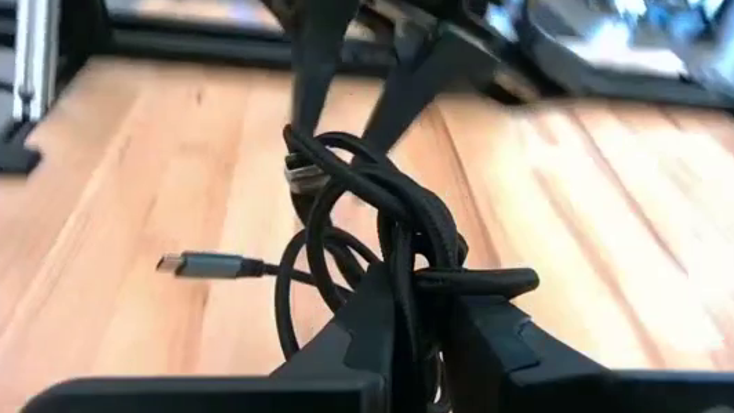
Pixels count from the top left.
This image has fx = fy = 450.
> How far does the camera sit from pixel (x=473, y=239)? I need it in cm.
31.3 cm.
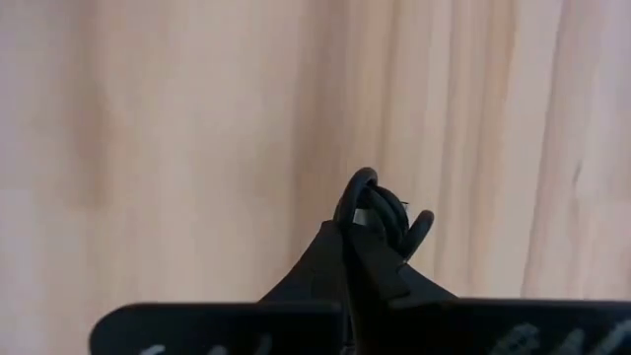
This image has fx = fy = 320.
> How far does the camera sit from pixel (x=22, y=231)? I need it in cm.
19.9 cm.
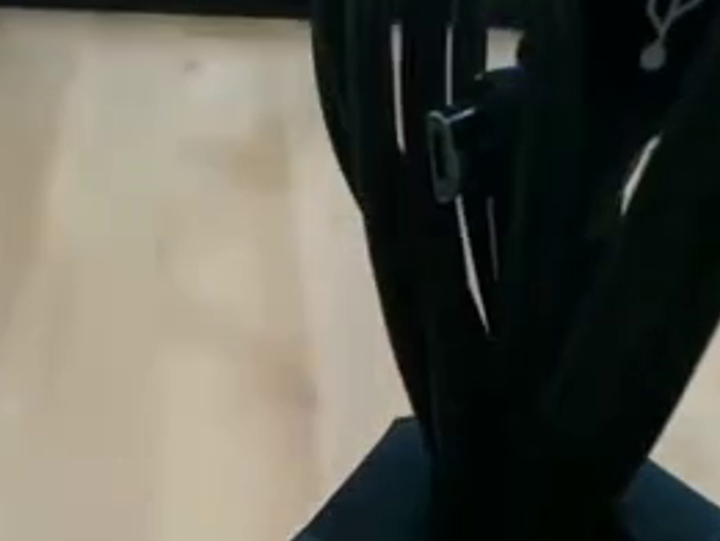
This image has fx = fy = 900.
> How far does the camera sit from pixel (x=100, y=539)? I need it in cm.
23.7 cm.
